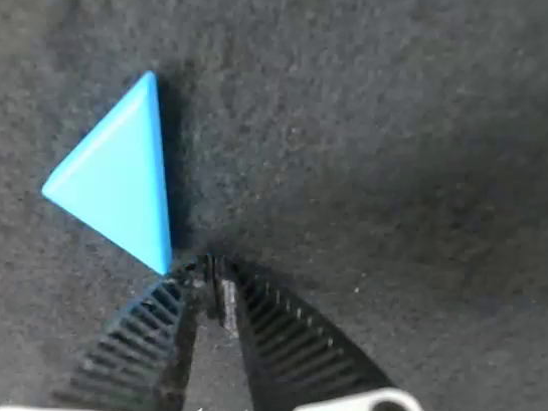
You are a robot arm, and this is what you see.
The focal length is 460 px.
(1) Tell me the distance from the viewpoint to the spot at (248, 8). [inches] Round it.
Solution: Around 3 inches.
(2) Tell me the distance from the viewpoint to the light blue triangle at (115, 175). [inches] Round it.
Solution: Around 4 inches.
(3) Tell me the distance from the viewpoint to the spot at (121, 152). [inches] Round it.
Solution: Around 4 inches.
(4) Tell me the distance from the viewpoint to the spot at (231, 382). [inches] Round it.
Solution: Around 6 inches.
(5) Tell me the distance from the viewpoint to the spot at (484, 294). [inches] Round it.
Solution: Around 5 inches.
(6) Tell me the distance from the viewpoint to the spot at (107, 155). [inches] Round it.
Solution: Around 4 inches.
